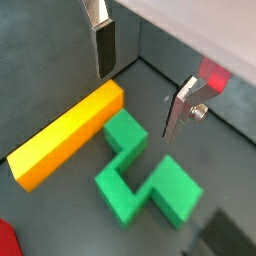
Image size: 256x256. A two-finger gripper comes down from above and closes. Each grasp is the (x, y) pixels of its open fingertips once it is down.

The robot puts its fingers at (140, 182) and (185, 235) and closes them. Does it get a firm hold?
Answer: Yes

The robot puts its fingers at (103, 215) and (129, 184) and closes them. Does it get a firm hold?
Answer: Yes

